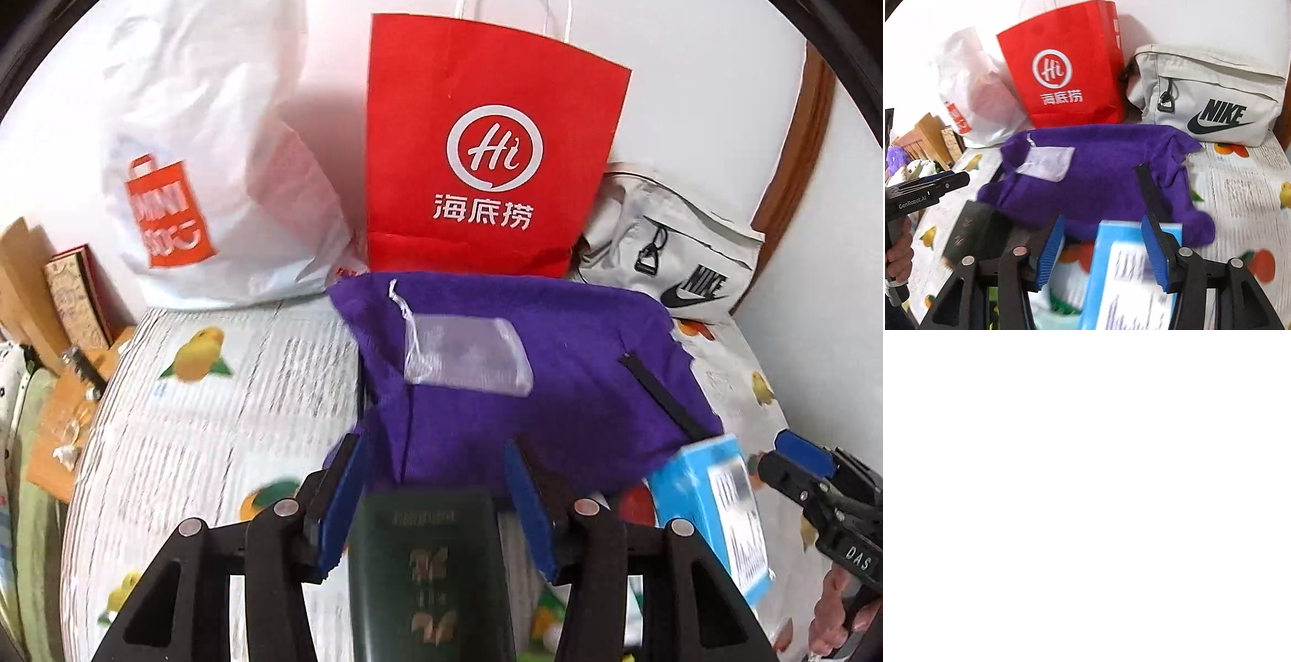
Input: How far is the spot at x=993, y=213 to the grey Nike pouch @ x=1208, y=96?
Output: 39.3 centimeters
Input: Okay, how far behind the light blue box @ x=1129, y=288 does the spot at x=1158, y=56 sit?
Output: 12.6 centimeters
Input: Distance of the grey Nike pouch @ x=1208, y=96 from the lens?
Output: 24.6 centimeters
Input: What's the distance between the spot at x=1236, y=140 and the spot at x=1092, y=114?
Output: 30.5 centimeters
